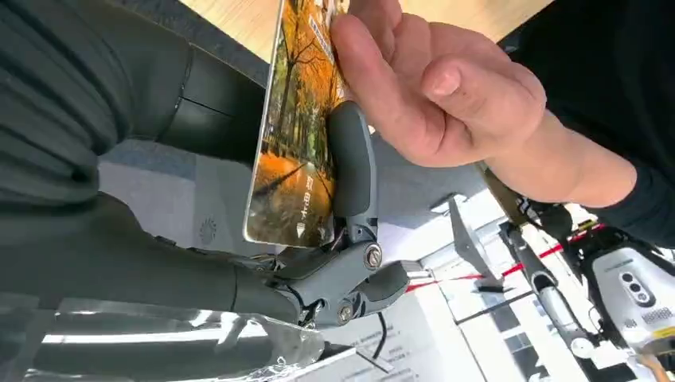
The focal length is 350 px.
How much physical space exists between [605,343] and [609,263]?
34.6 cm

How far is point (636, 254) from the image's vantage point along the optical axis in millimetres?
1343

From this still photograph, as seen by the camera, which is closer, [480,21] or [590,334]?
[480,21]

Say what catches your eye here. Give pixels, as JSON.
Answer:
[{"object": "card", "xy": [293, 135]}]

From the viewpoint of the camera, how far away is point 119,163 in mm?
1442

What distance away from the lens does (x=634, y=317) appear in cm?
131.3

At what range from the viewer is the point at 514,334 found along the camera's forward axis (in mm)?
4835

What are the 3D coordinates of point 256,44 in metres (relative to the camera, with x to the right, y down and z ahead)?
(-0.088, -0.159, 0.368)

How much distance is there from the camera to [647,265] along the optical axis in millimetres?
1324

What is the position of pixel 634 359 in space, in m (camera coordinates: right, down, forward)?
(1.160, 0.650, 1.336)

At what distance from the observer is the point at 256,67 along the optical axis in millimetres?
1306

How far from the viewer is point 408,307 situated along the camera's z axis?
484.5 centimetres

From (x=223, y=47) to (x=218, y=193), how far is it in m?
0.505

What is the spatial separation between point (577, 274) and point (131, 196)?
2.093m

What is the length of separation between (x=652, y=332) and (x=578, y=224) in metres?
0.462

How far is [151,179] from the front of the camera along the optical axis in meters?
1.599
